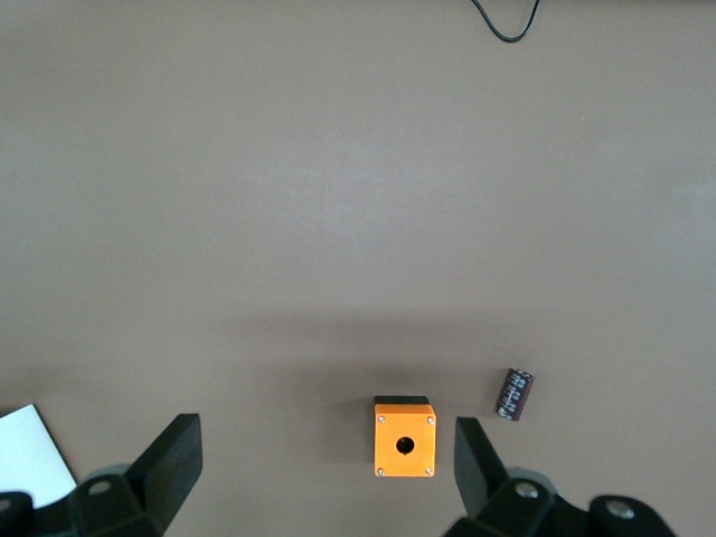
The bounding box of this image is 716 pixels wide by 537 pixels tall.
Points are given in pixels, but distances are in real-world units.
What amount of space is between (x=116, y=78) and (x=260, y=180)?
22.2 centimetres

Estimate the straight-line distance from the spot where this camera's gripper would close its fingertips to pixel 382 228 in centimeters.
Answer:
41.5

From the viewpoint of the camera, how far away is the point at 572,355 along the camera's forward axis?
0.574m

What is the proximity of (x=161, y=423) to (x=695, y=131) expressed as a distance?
0.799 meters

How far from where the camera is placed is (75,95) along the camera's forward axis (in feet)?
1.793

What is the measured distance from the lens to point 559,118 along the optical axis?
55.2cm

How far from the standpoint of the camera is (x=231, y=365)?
0.571 metres

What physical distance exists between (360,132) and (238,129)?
6.13 inches

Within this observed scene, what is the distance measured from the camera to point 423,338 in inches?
22.48

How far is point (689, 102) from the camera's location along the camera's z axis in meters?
0.552

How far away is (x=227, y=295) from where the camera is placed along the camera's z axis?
1.854 ft

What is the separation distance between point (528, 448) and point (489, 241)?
0.937 feet

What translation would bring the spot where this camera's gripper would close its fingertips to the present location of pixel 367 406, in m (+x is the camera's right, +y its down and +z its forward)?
(0.020, 0.122, 0.413)

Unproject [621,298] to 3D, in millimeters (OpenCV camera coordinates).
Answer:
(345, 37, 569)

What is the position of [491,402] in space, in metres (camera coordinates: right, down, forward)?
(0.175, 0.177, 0.577)

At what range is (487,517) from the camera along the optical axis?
0.315 feet

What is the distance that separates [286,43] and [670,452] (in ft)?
2.441

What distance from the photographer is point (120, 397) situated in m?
0.574

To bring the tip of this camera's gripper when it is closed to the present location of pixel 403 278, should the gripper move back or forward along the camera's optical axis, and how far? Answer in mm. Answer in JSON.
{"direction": "forward", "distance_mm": 401}

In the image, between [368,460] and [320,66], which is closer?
[320,66]

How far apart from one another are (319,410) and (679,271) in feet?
1.678

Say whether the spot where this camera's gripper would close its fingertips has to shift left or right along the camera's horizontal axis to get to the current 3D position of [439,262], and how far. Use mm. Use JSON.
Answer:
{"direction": "right", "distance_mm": 113}

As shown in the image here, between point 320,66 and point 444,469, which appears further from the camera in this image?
point 444,469

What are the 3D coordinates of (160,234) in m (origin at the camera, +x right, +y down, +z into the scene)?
(-0.260, -0.047, 0.559)
